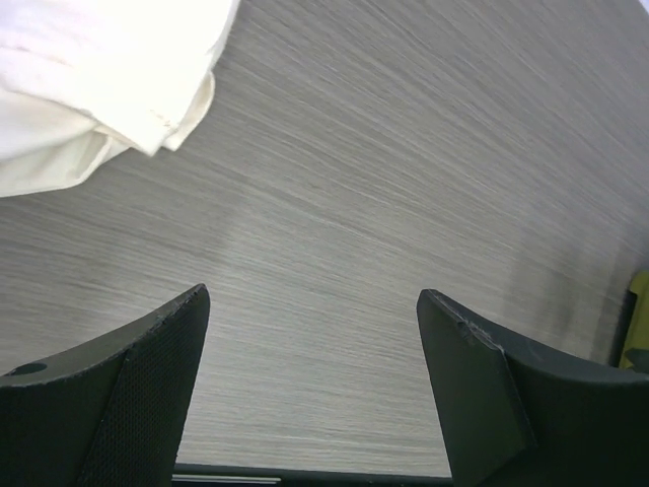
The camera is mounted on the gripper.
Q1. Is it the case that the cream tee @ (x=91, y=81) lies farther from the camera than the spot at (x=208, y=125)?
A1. Nope.

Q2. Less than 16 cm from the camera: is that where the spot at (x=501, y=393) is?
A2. Yep.

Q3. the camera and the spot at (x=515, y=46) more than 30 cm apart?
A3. Yep.

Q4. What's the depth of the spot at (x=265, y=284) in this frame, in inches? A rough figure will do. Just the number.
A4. 13

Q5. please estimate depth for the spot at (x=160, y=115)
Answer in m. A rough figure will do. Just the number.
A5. 0.24

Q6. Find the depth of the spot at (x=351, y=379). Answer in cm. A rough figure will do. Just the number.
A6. 38

